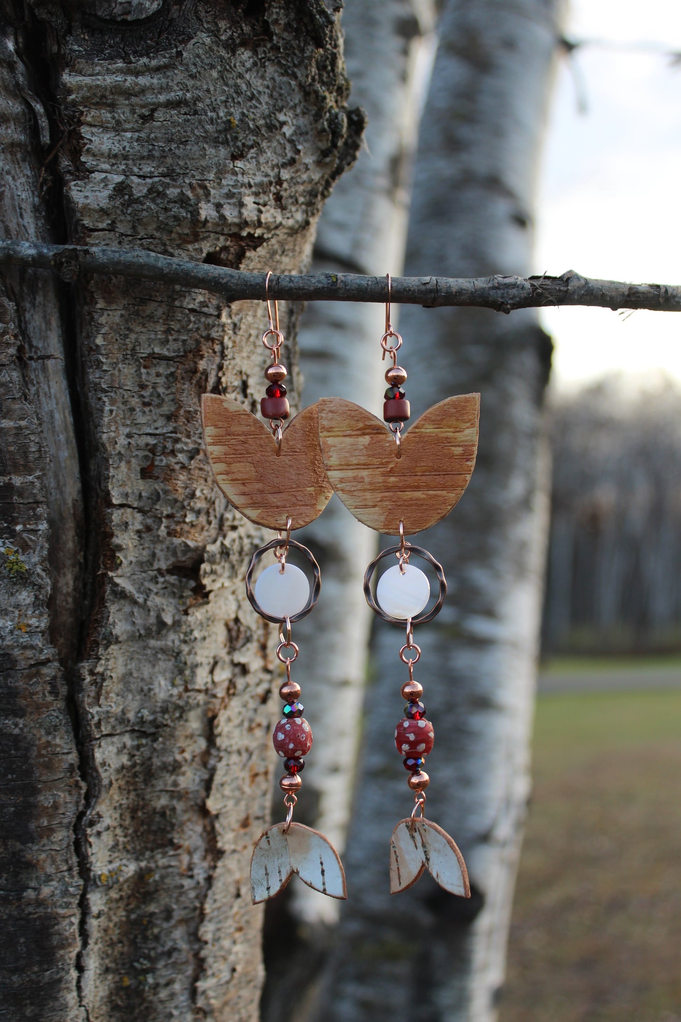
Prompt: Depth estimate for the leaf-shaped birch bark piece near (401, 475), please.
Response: 0.230 metres.

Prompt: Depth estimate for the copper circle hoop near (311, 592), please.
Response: 0.239 metres.

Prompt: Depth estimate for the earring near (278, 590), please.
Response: 0.232 metres.

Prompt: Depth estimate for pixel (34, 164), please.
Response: 0.213 metres.

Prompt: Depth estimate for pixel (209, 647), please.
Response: 0.234 metres.

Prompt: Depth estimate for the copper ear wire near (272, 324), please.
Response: 0.237 metres.

